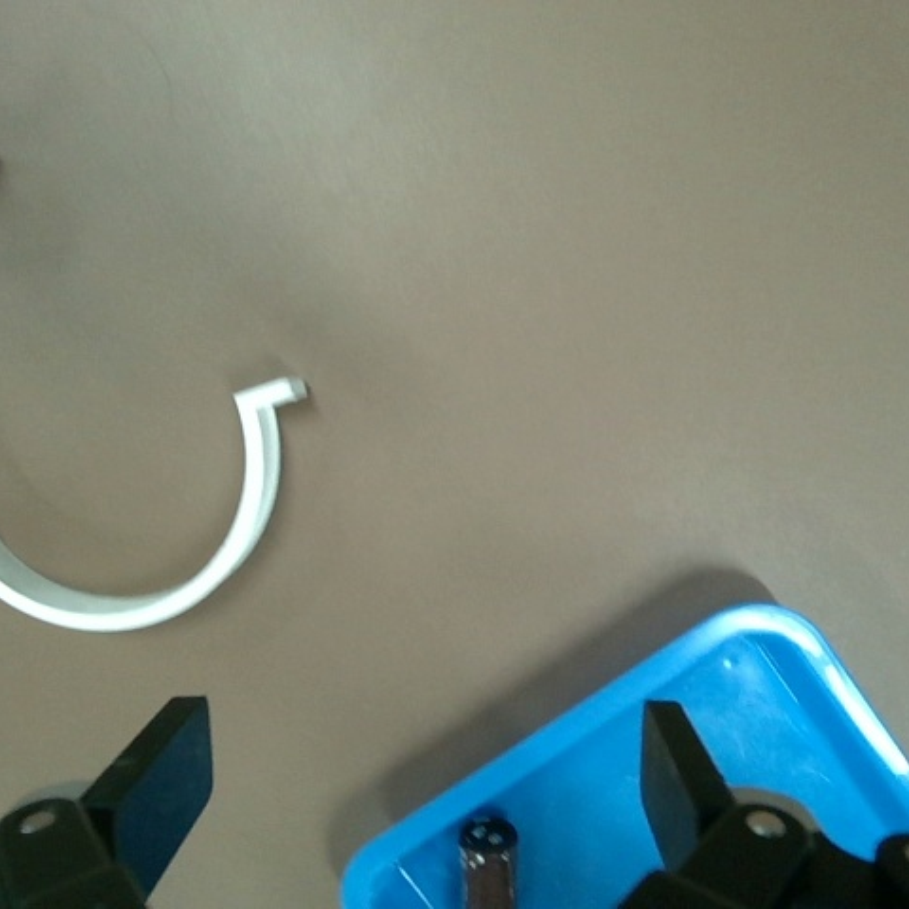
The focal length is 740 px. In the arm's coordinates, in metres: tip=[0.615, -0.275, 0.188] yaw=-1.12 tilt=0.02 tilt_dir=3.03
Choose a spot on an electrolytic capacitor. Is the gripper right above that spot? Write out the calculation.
Electrolytic capacitor: at (489, 841)
Going straight down, the gripper lands at: (455, 549)
Offset right in the picture ≈ 0.014 m
Offset up in the picture ≈ -0.139 m
Picture right, in the arm's axes = (cos(yaw), sin(yaw)) = (cos(-1.12), sin(-1.12)) = (0.436, -0.900)
Picture up, in the arm's axes = (-sin(yaw), cos(yaw)) = (0.900, 0.436)
Move = offset right · picture right + offset up · picture up = 0.014 · (0.436, -0.900) + (-0.139) · (0.900, 0.436) = (-0.119, -0.073) m
Goal = tip + move = (0.615, -0.275) + (-0.119, -0.073) = (0.496, -0.348) m
Length of the move = √((-0.119)² + (-0.073)²) = 0.140 m
Lined up (within 0.02 m)? 0.140 ≥ 0.02, so no
